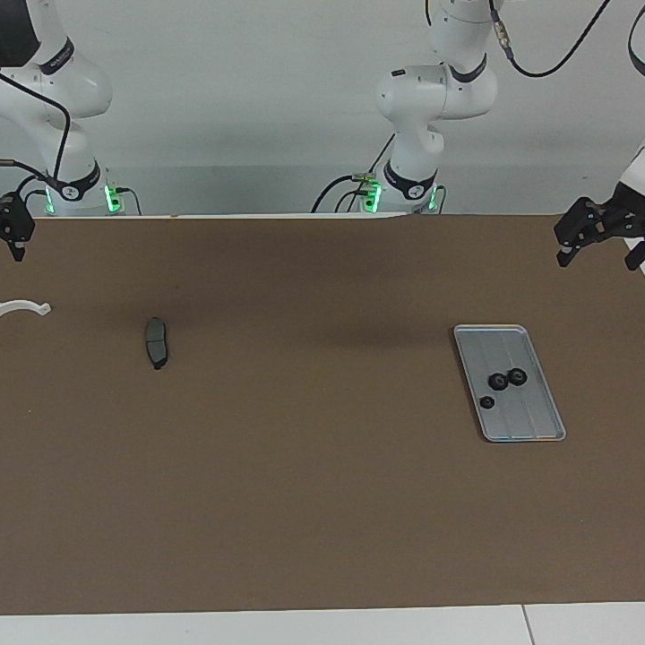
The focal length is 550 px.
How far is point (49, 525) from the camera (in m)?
0.843
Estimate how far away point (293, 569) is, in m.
0.814
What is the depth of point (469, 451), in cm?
92.5
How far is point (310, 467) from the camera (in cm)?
90.7
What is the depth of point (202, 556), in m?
0.823
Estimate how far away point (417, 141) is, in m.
1.202
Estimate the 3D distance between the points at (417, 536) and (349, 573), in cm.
12.2
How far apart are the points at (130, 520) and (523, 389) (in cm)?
71.8
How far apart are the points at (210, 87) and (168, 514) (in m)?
1.293
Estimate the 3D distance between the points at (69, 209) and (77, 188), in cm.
7.2
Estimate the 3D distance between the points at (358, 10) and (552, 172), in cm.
98.8
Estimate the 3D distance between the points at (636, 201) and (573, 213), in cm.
6.5
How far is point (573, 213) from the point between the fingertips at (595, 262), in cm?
10.7
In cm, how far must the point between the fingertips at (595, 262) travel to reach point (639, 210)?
12.6
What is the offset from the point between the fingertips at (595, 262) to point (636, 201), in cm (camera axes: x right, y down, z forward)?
-2.8, -5.6, -11.7
